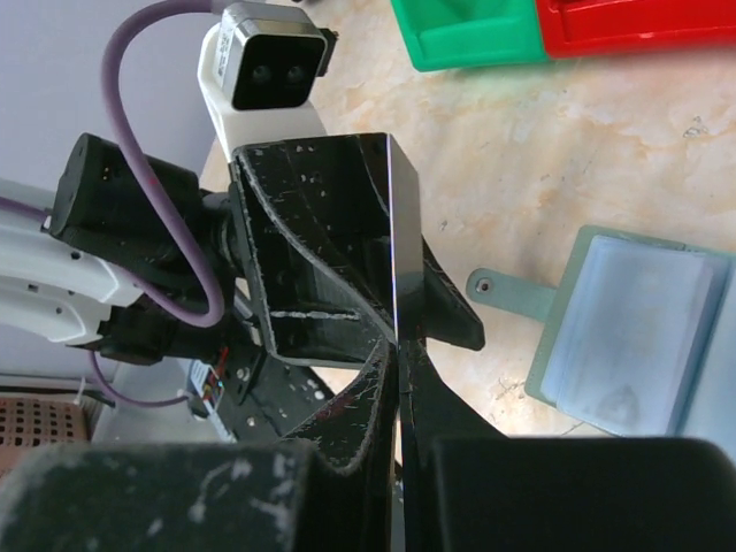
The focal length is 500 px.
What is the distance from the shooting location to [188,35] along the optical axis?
729 millimetres

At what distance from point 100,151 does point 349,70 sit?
309mm

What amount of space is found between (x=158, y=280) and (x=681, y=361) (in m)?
0.30

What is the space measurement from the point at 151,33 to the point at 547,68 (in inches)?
23.54

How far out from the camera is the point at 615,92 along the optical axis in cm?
28.1

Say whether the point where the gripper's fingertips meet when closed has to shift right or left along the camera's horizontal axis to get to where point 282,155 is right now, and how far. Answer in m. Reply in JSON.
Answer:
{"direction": "left", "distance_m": 0.048}

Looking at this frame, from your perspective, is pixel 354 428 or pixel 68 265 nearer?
pixel 354 428

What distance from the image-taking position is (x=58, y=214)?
290 mm

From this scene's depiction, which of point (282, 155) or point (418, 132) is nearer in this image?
point (282, 155)

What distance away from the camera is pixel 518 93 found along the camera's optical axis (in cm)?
33.8

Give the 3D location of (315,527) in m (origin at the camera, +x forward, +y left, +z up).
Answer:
(0.040, 0.004, -0.020)

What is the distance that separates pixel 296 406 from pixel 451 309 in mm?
278

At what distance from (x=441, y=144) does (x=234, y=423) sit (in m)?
0.35

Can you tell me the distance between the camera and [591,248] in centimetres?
26.4

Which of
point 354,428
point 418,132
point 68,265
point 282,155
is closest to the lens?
point 354,428

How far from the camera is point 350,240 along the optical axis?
251 millimetres

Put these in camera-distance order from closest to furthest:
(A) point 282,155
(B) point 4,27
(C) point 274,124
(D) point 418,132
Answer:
(A) point 282,155, (C) point 274,124, (D) point 418,132, (B) point 4,27

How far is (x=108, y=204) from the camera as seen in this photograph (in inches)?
10.53

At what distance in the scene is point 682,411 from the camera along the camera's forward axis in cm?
21.3

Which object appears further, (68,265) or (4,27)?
(4,27)

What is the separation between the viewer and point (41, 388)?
31.79 inches

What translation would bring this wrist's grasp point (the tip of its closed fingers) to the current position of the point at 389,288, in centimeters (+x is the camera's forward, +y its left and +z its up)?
(10.3, -0.1, 1.5)

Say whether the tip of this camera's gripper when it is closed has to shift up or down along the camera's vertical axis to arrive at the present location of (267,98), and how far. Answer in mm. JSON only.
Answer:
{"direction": "up", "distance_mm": 106}

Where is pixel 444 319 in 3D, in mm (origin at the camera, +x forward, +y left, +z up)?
(222, -35, -19)

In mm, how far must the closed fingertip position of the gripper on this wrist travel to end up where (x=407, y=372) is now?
35

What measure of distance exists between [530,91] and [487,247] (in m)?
0.11

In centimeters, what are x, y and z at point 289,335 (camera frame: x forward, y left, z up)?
(23.8, 3.6, -2.8)
